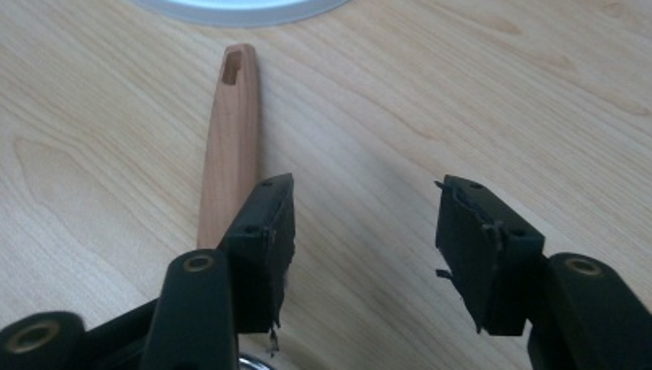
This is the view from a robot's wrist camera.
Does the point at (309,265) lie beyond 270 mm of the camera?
no
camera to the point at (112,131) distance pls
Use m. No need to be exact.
0.17
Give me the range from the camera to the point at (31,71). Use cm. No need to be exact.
18
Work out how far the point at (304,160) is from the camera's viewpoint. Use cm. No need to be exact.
17
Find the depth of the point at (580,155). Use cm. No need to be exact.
18
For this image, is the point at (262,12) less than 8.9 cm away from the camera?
no
